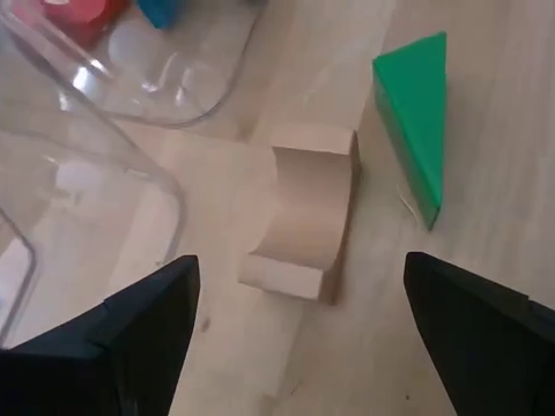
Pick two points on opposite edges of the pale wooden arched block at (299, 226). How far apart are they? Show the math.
Real size ~ 6.2 cm
Endpoints: (285, 294), (320, 127)
Size in the image = sqrt((320 - 285)**2 + (294 - 127)**2) = 171 px
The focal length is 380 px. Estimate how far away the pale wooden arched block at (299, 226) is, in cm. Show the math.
Distance from the camera = focal length * real size / size in the image = 380 * 6.2 / 171 = 13.8 cm
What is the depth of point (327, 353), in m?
0.14
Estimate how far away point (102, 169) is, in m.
0.20
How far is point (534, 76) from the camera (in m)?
0.15
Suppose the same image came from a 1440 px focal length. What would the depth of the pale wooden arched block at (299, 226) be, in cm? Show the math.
Distance from the camera = focal length * real size / size in the image = 1440 * 6.2 / 171 = 52.2 cm
